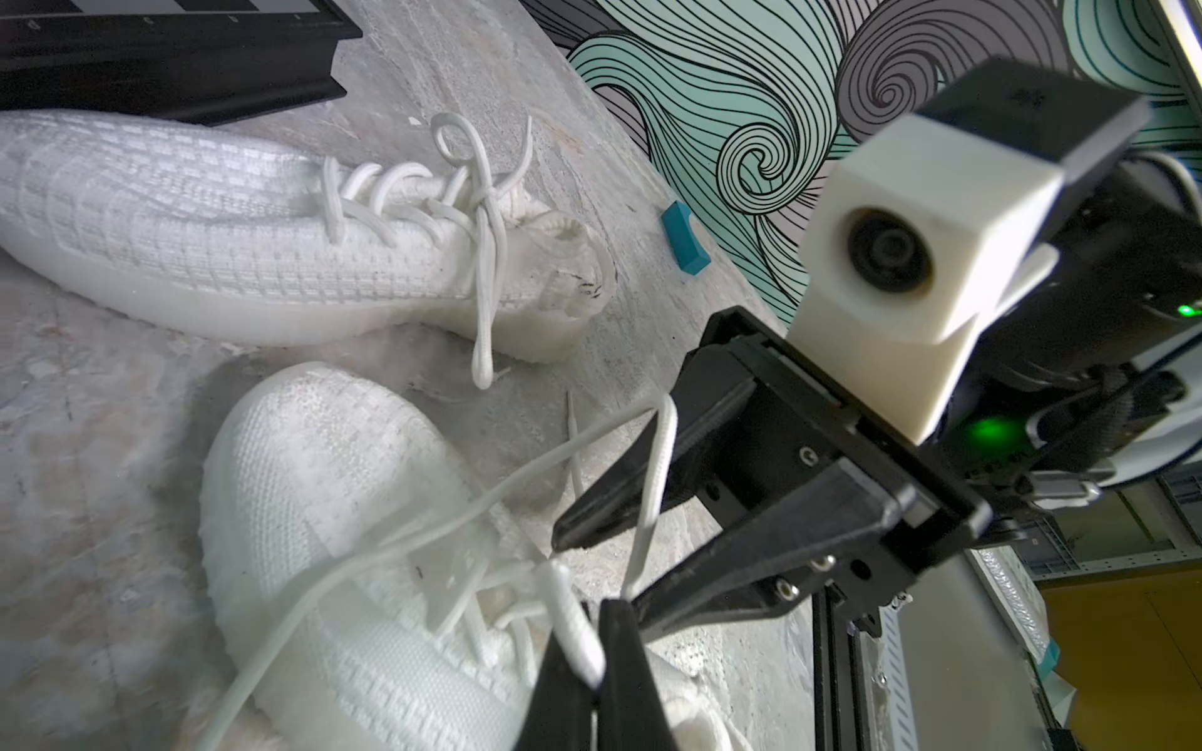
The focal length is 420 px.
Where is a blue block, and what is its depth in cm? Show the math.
Pixel: (683, 238)
Edge pixels: (670, 204), (698, 273)
Size in pixels = √((698 − 670)² + (273 − 204)²) = 74 px
Physical size ≈ 8.3 cm
Distance = focal length × physical size / size in pixels = 420 × 8.3 / 74 = 47.1 cm
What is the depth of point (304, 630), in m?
0.12
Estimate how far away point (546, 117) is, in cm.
41.7
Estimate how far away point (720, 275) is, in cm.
53.6
